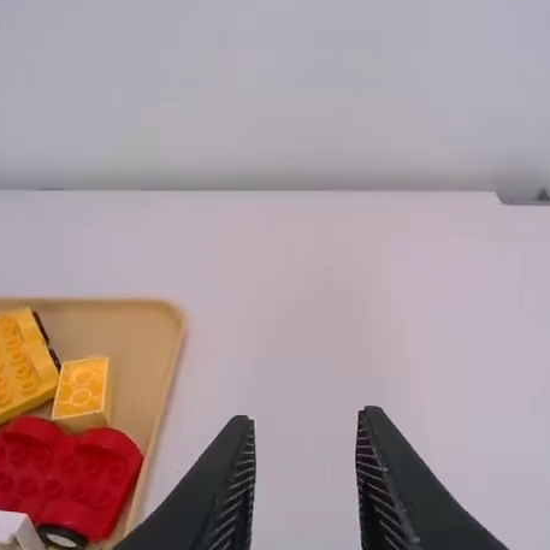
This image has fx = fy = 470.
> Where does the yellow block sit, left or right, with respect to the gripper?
Left, as far as I can tell.
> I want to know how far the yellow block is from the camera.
31.3 centimetres, roughly.
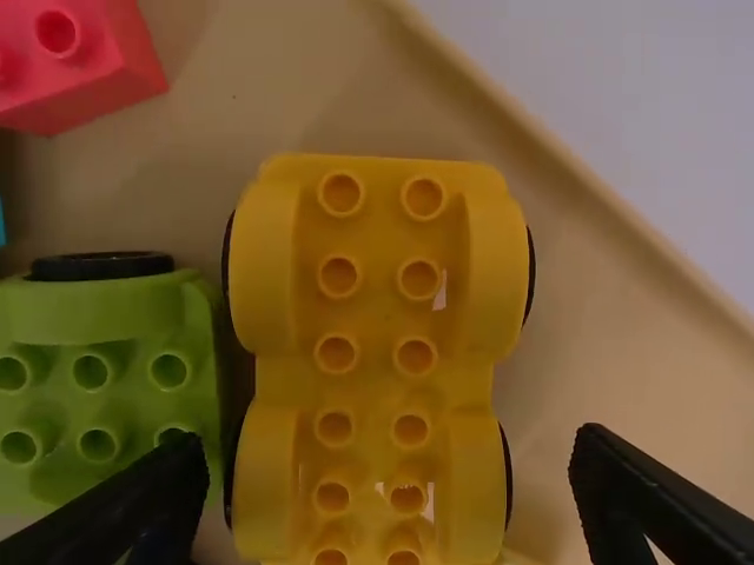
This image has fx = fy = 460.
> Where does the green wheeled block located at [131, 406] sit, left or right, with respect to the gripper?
Left, as far as I can tell.
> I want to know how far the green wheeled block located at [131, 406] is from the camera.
9.5 centimetres, roughly.
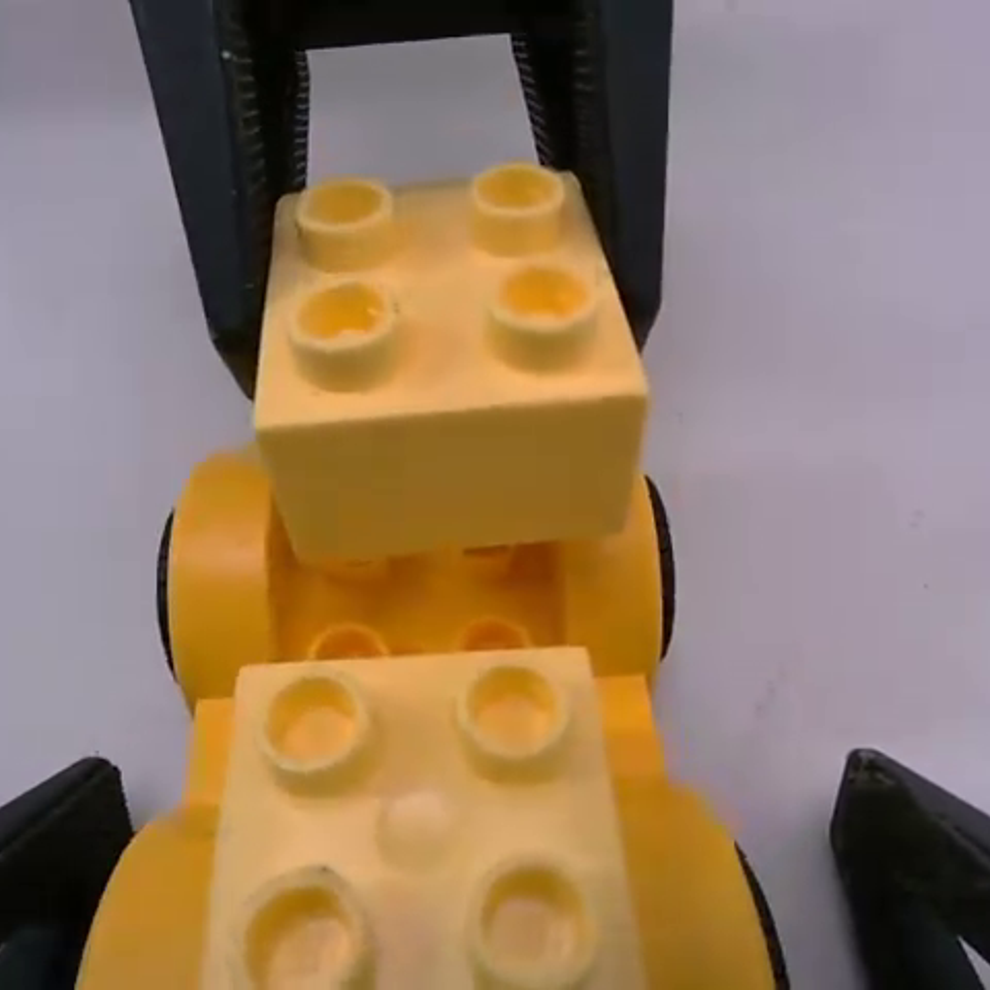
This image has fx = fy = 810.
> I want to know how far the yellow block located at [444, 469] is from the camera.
7.0 centimetres, roughly.
